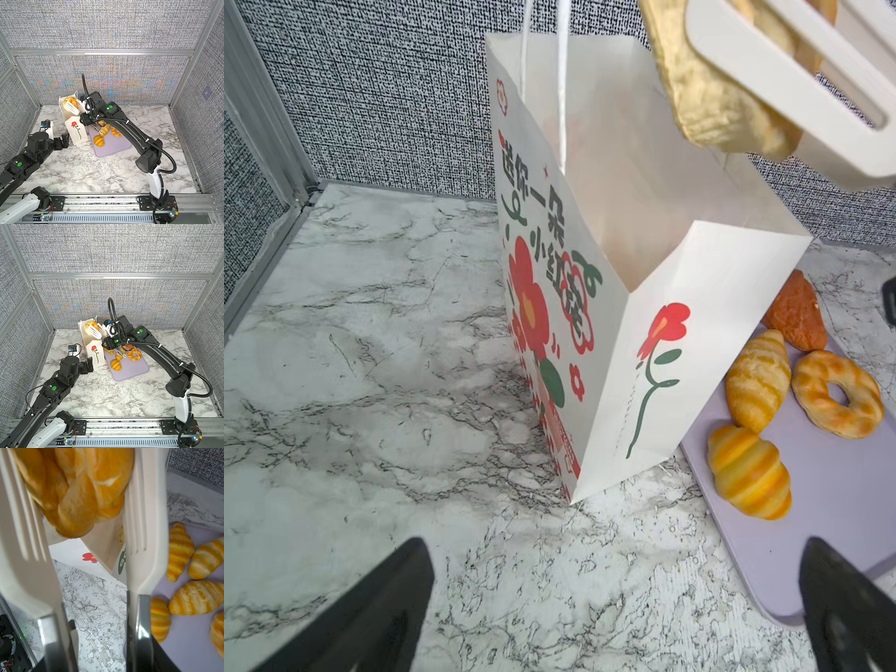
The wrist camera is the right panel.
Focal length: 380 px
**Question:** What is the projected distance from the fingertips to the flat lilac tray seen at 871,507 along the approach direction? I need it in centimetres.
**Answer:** 21.4 cm

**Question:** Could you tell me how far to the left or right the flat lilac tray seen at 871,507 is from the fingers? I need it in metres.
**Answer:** Right 0.274 m

